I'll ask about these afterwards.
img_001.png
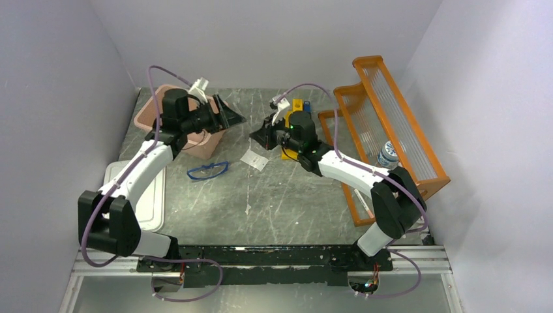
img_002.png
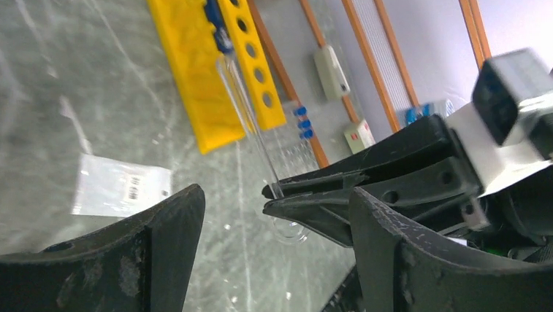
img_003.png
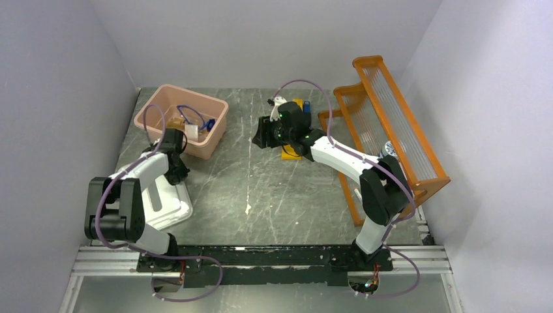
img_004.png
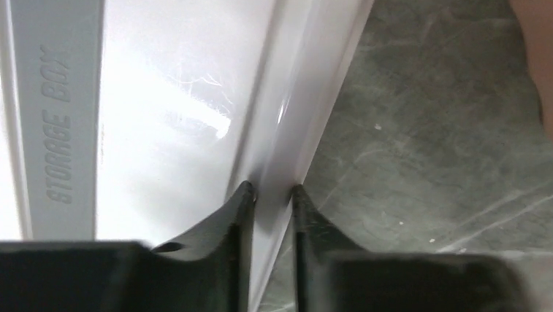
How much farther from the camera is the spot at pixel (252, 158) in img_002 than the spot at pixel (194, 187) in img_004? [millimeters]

314 mm.

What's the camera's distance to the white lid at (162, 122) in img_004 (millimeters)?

Approximately 149 mm.

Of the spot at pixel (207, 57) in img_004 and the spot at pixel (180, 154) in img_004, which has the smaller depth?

The spot at pixel (207, 57) in img_004.

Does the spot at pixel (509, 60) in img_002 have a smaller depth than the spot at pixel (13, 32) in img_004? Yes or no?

No.

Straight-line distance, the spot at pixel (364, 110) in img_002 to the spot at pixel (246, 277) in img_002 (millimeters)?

Approximately 476 mm.

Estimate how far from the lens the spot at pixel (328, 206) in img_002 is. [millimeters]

Approximately 205 mm.

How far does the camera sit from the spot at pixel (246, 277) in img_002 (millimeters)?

Approximately 439 mm.

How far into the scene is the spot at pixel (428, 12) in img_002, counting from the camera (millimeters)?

Approximately 661 mm.

